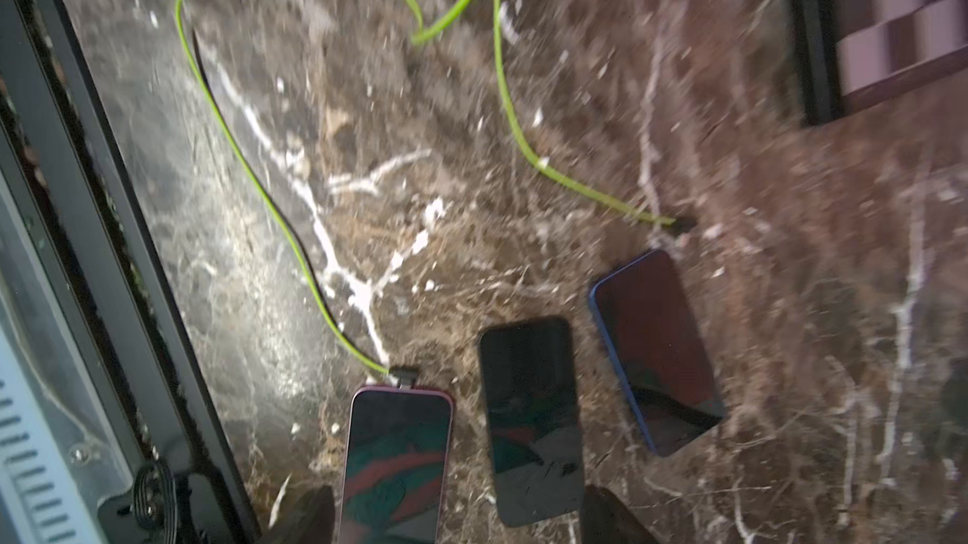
Lateral shift needed to align the end effector with the blue phone at x=636, y=300 in centimetres?
Answer: Right by 13.5 cm.
Measure how far the magenta-rimmed black smartphone at x=399, y=426 is from the gripper's fingertips. [centimetres]
Answer: 16.2 cm.
How far does the TCP still need to travel forward to reach the level of the blue phone at x=636, y=300 in centimetres?
Answer: 17.8 cm.
